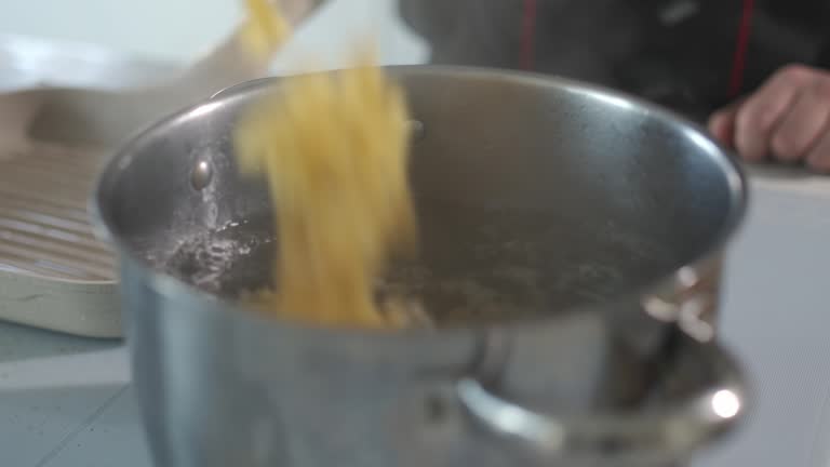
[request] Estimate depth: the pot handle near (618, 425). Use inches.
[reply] That's 17.0 inches.
